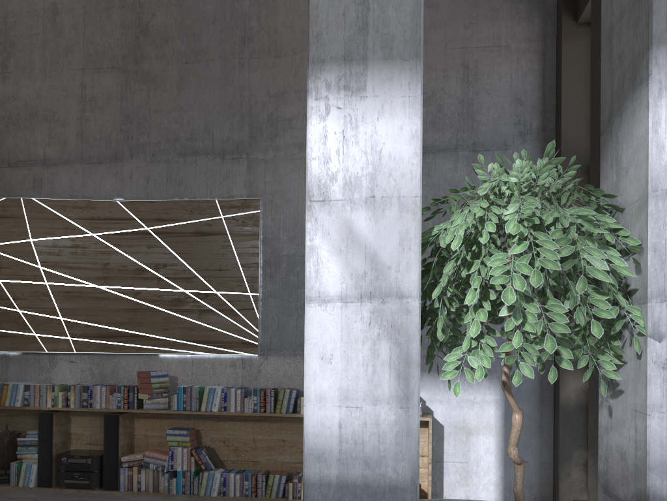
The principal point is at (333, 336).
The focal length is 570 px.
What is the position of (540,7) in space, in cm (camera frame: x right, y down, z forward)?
(190, -300, 522)

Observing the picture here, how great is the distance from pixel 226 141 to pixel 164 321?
6.11 ft

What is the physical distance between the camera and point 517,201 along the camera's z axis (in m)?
1.97

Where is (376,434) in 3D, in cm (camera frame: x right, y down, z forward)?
(15, 34, 199)

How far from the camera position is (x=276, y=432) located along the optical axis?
5.50m

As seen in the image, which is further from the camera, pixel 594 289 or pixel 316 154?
pixel 316 154

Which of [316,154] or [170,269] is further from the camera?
[170,269]

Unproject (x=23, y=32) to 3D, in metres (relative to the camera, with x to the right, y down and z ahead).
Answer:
(-3.20, -3.14, 5.89)

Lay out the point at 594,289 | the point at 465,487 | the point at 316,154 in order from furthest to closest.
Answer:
the point at 465,487 → the point at 316,154 → the point at 594,289

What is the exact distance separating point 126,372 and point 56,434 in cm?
88

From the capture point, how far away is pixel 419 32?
198cm

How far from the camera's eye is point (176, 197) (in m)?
5.66

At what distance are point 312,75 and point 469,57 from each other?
3.90 meters

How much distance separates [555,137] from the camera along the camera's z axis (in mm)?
5193

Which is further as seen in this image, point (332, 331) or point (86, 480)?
point (86, 480)

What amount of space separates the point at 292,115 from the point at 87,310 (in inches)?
109

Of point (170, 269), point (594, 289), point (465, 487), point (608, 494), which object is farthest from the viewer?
point (170, 269)

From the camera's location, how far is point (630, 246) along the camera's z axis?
77.4 inches

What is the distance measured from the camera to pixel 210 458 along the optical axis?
5.35 metres

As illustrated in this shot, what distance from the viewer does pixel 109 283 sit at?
5.65 meters

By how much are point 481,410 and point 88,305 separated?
12.9ft

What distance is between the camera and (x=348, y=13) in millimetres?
2012

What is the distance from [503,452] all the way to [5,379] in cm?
502
